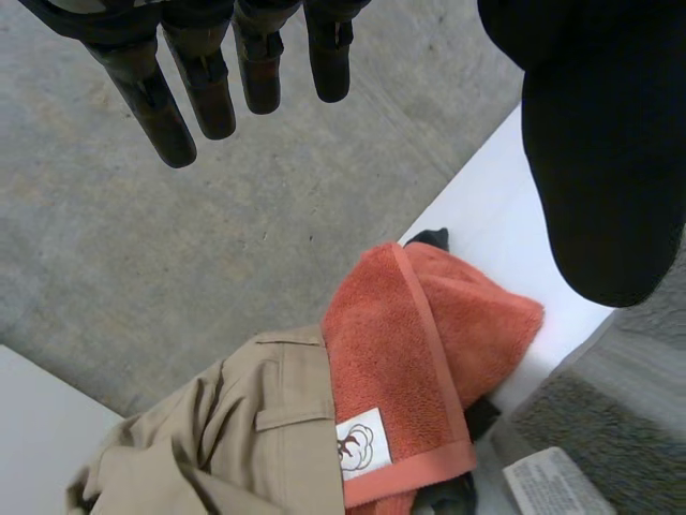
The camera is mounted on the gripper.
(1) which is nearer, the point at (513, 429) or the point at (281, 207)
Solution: Pretty sure it's the point at (513, 429).
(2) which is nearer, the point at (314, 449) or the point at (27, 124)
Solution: Pretty sure it's the point at (314, 449).
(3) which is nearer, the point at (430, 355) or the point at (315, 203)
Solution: Pretty sure it's the point at (430, 355).
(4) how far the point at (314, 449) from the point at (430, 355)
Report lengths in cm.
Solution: Straight line: 9.6 centimeters.
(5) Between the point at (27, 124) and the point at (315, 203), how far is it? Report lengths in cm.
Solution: roughly 35.9 centimeters
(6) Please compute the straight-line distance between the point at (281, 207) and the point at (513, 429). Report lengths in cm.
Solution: I'd say 41.7 centimeters.
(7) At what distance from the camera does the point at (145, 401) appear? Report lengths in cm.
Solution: 59.4 centimeters.
